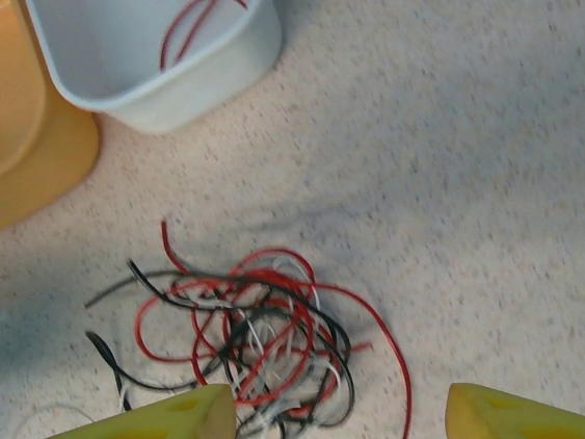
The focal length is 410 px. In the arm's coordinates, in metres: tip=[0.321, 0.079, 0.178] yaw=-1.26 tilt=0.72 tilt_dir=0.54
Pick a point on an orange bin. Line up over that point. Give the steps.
Orange bin: pixel (49, 137)
Where the gripper would land: (394, 372)
Offset right in the image ≈ -0.222 m
Offset up in the image ≈ 0.156 m
Image right, in the arm's axes = (cos(yaw), sin(yaw)) = (cos(-1.26), sin(-1.26)) = (0.306, -0.952)
Image up, in the arm's axes = (-sin(yaw), cos(yaw)) = (0.952, 0.306)
Move = offset right · image right + offset up · image up = -0.222 · (0.306, -0.952) + 0.156 · (0.952, 0.306) = (0.081, 0.259) m
New position = tip + move = (0.321, 0.079) + (0.081, 0.259) = (0.402, 0.338) m
Distance to move = √(0.081² + 0.259²) = 0.271 m
Lined up before moving (within 0.02 m)? 0.271 ≥ 0.02, so no
